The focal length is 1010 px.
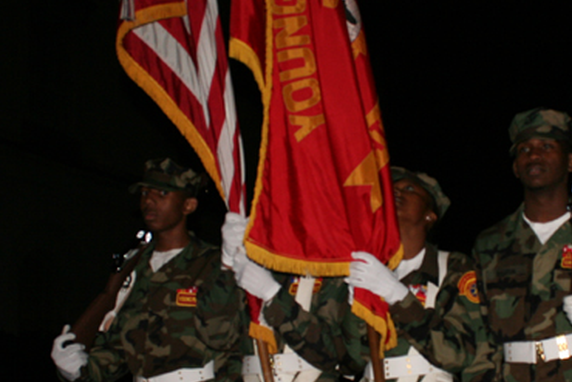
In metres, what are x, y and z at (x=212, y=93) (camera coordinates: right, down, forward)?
(-0.44, -0.58, 6.14)

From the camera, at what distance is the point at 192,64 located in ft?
20.6

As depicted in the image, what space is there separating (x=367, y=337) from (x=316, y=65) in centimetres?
146

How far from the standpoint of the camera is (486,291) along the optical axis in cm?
492

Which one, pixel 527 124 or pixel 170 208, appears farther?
pixel 170 208

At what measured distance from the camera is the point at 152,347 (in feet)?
18.6

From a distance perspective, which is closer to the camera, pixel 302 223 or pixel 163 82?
pixel 302 223

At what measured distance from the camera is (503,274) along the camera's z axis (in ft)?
16.0

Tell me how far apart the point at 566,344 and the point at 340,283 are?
123 cm

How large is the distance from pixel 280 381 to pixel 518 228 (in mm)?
1410

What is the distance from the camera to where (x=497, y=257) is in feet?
16.2

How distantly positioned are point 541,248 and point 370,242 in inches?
33.8

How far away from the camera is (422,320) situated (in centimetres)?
496

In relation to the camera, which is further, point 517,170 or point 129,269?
point 129,269

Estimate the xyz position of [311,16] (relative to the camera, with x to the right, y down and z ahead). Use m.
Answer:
(0.14, -0.93, 5.44)

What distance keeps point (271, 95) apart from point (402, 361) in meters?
1.54

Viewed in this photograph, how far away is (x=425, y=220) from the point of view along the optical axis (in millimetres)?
5665

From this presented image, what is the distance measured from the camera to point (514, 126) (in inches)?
200

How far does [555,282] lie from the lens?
4704mm

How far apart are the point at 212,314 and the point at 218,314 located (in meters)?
0.04

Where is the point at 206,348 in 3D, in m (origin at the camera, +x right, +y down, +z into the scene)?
(-0.43, 0.86, 5.56)
